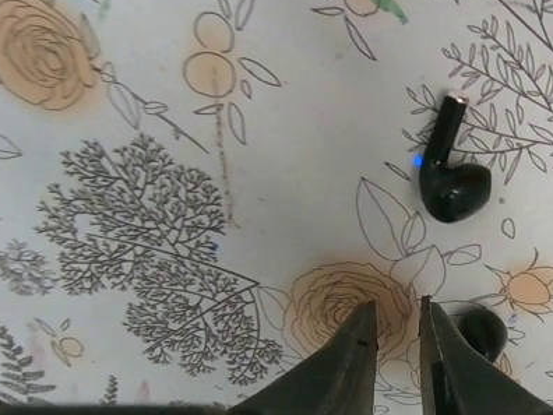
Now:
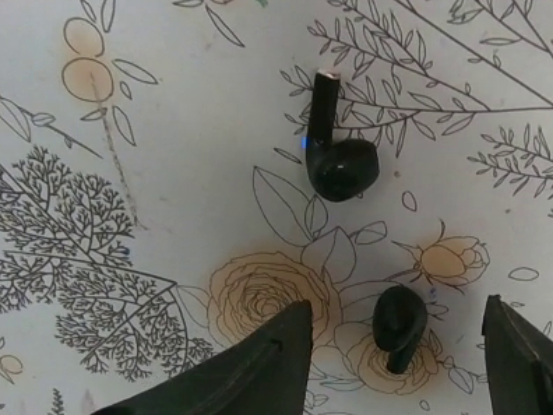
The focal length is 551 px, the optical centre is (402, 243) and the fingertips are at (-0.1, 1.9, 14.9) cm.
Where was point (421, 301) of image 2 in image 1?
[503, 325]
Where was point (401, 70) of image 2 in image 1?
[526, 101]
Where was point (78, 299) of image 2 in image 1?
[154, 289]
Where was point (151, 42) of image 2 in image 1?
[282, 45]
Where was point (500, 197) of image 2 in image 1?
out of view
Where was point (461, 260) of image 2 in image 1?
[547, 289]
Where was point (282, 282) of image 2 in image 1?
[366, 294]
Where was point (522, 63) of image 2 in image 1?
out of view
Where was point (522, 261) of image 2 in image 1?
out of view
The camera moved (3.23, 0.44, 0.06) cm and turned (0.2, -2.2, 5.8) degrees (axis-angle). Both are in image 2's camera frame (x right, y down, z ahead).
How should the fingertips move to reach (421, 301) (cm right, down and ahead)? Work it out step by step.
Same point in image 1: (503, 325)
Lens distortion: small
Without the rotation = (503, 325) rotated by (-0.2, 2.2, -5.8) degrees = (533, 316)
Shift in x = 533 - 421 = 112 px
Pixels from centre = 533 - 402 = 131 px
Depth = (focal length · move right - pixels from centre · move ahead) / shift = (551 · 3.23 - 131 · 0.06) / 112 = (1779.73 - 7.86) / 112 = 1771.87 / 112 = 15.8 cm
Right of the camera = (x - centre x) · depth / focal length = (421 - 402) · 15.8 / 551 = 0.5 cm
Down from the camera = (y - centre y) · depth / focal length = (301 - 243) · 15.8 / 551 = 1.7 cm
Offset = (right, down, depth) - fingertips = (0.5, 1.7, 15.8) - (-0.1, 1.9, 14.9) = (0.6, -0.2, 0.9) cm
Between the fingers? maybe
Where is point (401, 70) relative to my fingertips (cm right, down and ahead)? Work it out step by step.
Same point in image 1: (526, 101)
Lens distortion: small
Without the rotation = (526, 101) rotated by (-0.2, 2.2, -5.8) degrees = (533, 89)
Shift in x = 533 - 401 = 132 px
Pixels from centre = 533 - 402 = 131 px
Depth = (focal length · move right - pixels from centre · move ahead) / shift = (551 · 3.23 - 131 · 0.06) / 132 = (1779.73 - 7.86) / 132 = 1771.87 / 132 = 13.4 cm
Right of the camera = (x - centre x) · depth / focal length = (401 - 402) · 13.4 / 551 = 0.0 cm
Down from the camera = (y - centre y) · depth / focal length = (70 - 243) · 13.4 / 551 = -4.2 cm
Offset = (right, down, depth) - fingertips = (0.0, -4.2, 13.4) - (-0.1, 1.9, 14.9) = (0.1, -6.1, -1.5) cm
Between the fingers? no
